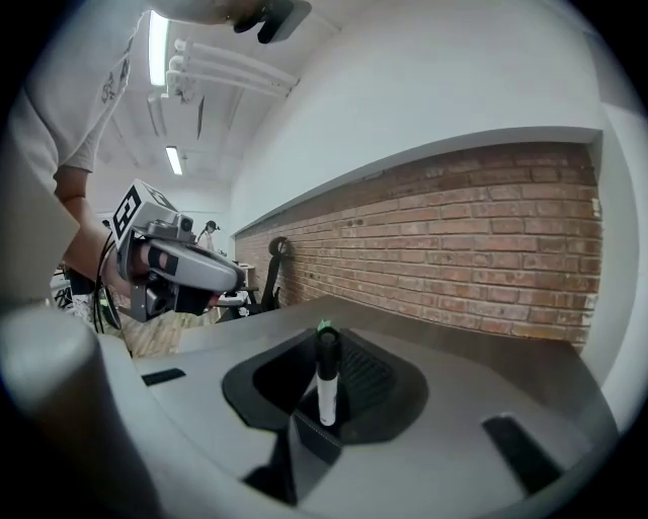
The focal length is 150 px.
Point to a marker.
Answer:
(327, 377)

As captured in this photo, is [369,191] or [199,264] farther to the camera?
[369,191]

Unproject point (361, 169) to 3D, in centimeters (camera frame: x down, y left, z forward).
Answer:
(-39.8, -15.9, 63.9)

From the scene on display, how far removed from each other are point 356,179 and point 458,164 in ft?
1.629

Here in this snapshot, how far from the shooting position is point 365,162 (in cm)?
59.3

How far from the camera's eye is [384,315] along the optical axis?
2.132ft

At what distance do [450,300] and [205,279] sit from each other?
701mm

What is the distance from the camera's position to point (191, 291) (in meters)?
0.144

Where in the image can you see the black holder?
(312, 445)

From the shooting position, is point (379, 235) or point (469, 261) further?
point (379, 235)

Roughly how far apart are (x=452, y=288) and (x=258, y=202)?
1.986 meters

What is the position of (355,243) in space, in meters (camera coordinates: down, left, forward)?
(-0.070, -0.157, 0.829)

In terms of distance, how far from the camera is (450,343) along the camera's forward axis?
1.254ft

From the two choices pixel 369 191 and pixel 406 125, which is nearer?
pixel 406 125

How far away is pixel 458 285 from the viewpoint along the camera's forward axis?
0.460 meters

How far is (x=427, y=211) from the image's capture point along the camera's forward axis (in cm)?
53.8

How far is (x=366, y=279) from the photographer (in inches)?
30.89

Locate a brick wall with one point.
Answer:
(487, 243)

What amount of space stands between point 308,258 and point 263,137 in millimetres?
1906

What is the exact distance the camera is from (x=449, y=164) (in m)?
0.446
